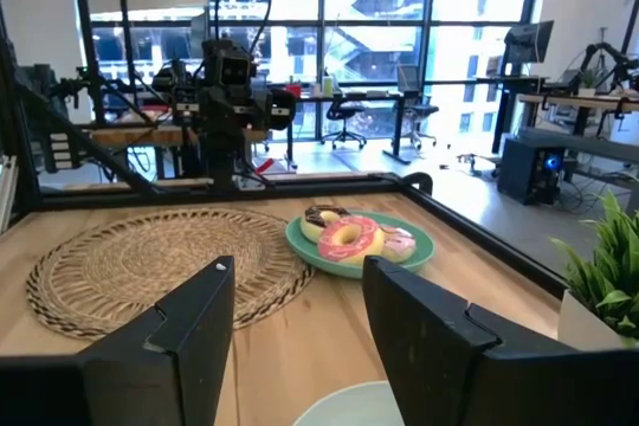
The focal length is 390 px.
How far off is the pink donut near (352, 238) from the hand's fingertips? Use cm. Answer in JSON.
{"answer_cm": 39.9}

What's the range from the camera to the teal plate near (304, 247)? Use cm. Answer in JSON.
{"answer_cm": 52.5}

